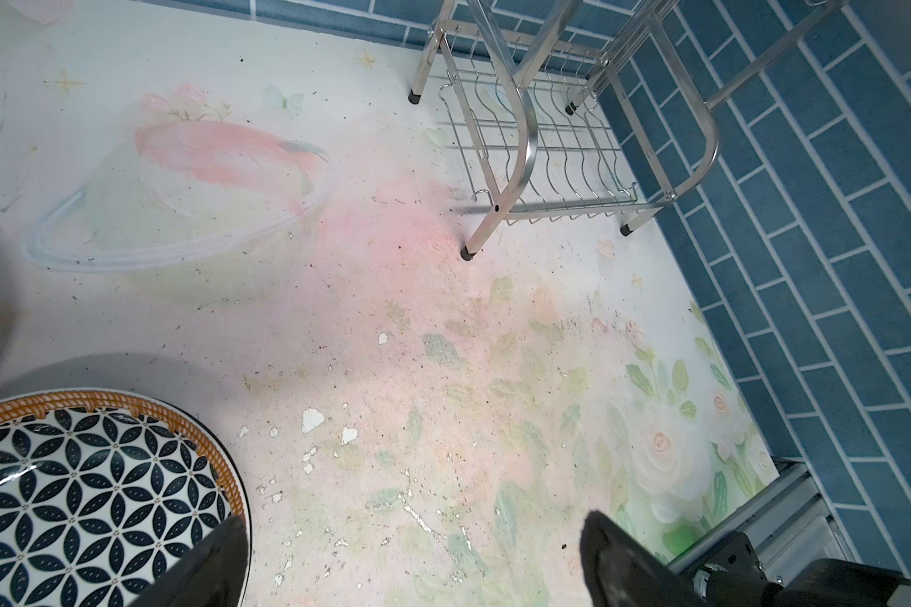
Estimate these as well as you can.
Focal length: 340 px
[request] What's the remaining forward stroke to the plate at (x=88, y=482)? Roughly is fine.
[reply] 10 centimetres
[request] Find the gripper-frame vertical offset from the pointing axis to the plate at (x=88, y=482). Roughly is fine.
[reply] 10 centimetres down
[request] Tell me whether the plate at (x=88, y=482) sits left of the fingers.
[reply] Yep
